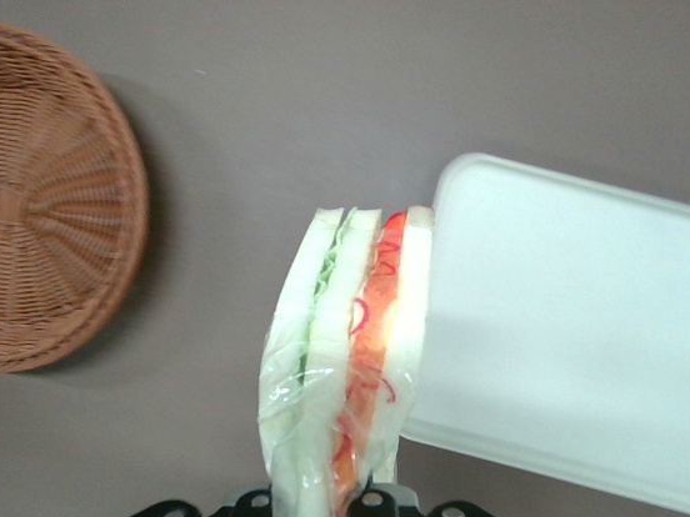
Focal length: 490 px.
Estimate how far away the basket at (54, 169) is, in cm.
40.1
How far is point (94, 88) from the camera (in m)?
0.391
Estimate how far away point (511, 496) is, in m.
0.454
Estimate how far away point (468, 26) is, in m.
0.422
